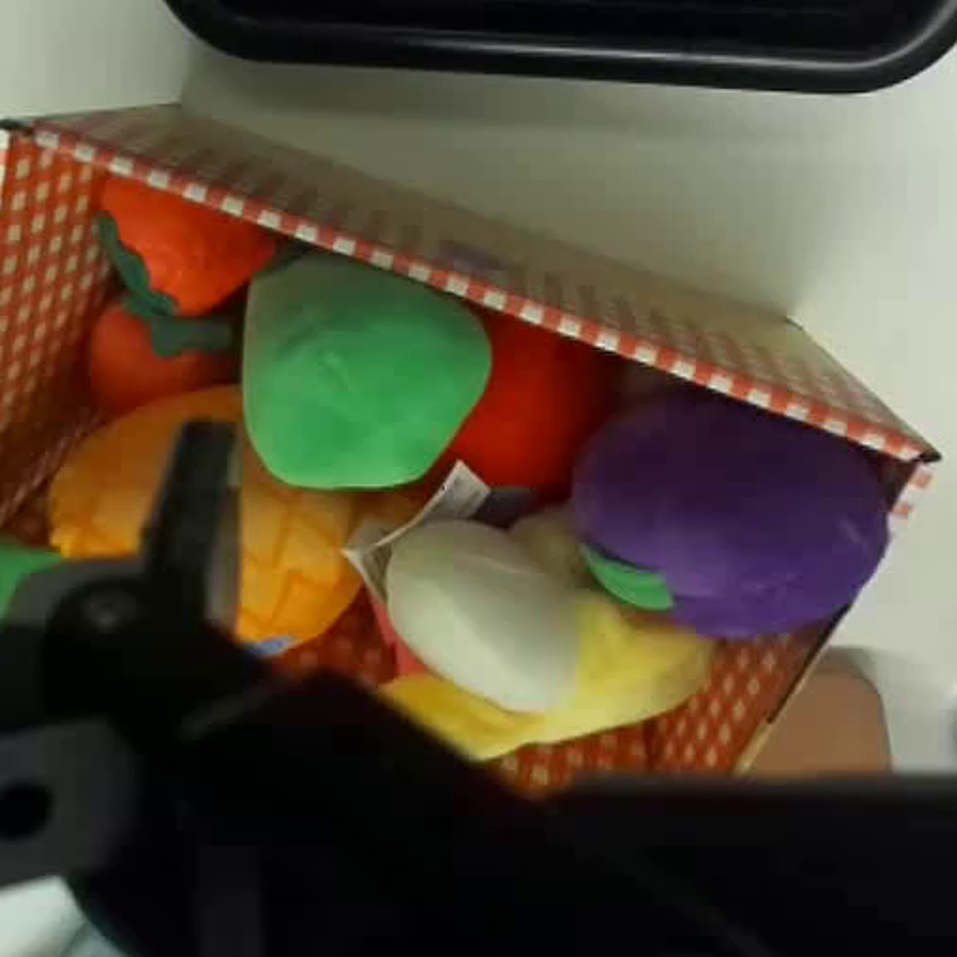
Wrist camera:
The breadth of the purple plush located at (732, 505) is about 3 in.
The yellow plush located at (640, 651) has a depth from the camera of 16 in.
